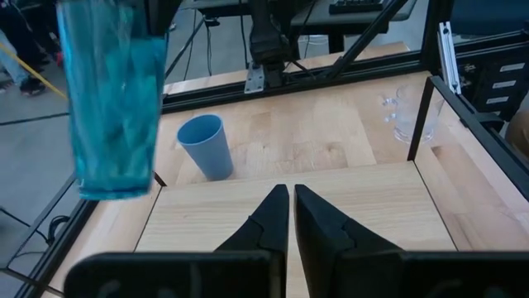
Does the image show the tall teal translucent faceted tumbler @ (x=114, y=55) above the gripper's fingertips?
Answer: yes
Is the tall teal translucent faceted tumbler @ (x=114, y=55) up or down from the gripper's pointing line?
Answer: up
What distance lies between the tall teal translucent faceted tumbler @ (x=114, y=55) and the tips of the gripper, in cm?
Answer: 19.8
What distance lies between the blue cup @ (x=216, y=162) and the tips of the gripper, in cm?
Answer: 37.4
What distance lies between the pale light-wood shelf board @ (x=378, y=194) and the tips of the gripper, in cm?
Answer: 28.8
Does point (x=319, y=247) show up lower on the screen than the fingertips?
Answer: yes
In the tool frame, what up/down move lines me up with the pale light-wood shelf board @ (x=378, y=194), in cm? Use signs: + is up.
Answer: -12.0
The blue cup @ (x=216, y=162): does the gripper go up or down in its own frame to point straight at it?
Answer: down
